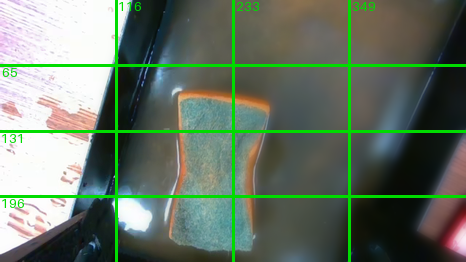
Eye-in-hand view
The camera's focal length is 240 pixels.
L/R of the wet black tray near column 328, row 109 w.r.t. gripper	right
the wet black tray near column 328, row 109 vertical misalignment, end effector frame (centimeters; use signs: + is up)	+1.5
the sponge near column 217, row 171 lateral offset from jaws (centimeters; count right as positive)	-0.8
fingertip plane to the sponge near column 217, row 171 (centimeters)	3.8
